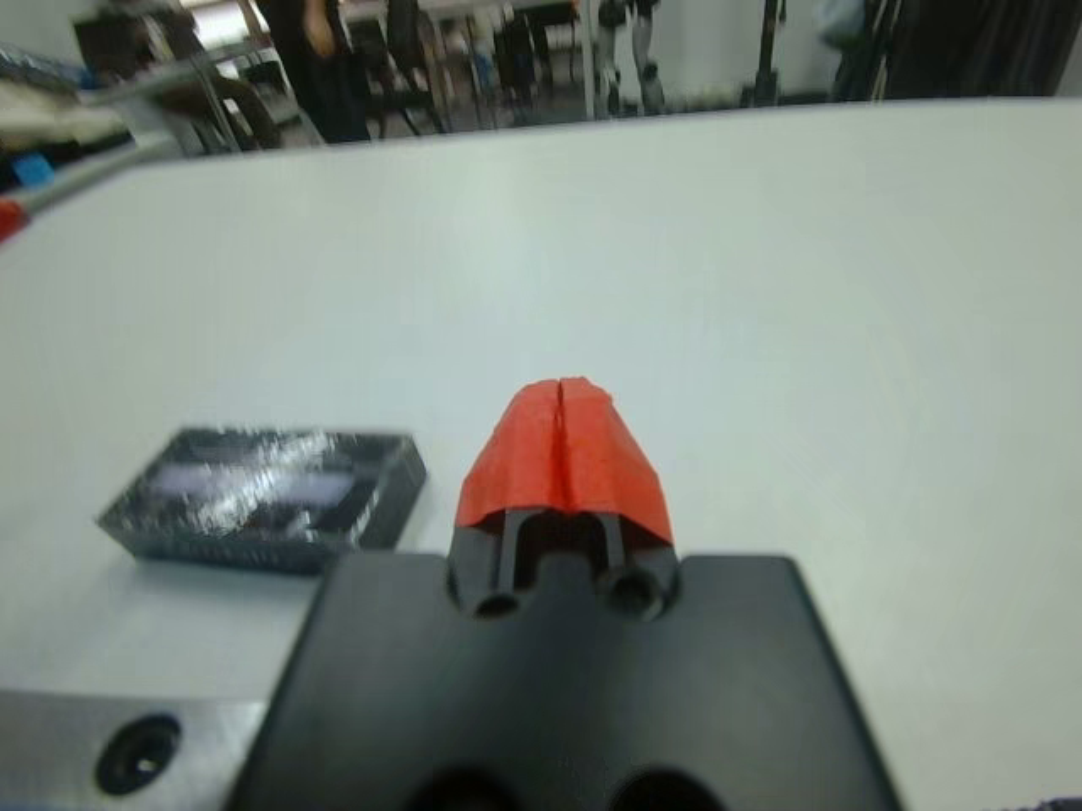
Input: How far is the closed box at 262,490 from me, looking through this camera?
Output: The closed box at 262,490 sits about 18.6cm away.
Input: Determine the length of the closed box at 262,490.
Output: 11.3cm, roughly.
